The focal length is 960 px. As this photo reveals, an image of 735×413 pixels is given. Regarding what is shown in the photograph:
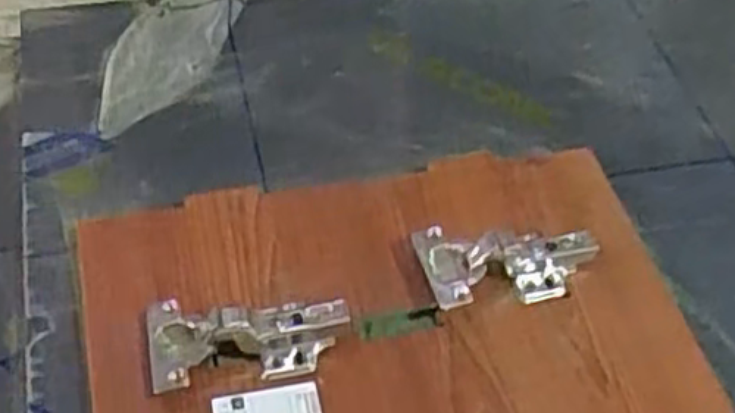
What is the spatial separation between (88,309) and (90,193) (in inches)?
3.84

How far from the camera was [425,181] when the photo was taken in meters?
0.630

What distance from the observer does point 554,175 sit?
64.5 centimetres

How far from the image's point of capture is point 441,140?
703 millimetres

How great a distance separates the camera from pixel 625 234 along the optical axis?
2.086 feet

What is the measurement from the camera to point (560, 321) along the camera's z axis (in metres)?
0.581

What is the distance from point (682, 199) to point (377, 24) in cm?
27.3

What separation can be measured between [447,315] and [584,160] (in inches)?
6.34

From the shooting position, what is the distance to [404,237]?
604 mm

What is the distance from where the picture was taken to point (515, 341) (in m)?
0.570

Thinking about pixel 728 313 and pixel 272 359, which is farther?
pixel 728 313

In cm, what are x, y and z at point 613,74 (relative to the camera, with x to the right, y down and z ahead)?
(19.1, -10.3, 74.6)

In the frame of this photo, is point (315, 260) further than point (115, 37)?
No

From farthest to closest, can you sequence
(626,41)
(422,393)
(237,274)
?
(626,41), (237,274), (422,393)

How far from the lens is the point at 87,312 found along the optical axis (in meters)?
0.585

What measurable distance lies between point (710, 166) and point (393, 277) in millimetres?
258

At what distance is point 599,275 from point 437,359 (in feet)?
0.403

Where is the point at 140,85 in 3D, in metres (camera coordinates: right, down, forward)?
(-0.170, -0.090, 0.717)

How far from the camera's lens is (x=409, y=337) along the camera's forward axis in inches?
22.39

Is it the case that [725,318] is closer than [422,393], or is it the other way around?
[422,393]

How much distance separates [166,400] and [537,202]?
266 millimetres

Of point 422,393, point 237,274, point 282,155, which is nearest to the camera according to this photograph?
point 422,393

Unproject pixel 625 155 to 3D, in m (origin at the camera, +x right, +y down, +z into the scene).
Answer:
(0.188, -0.037, 0.699)
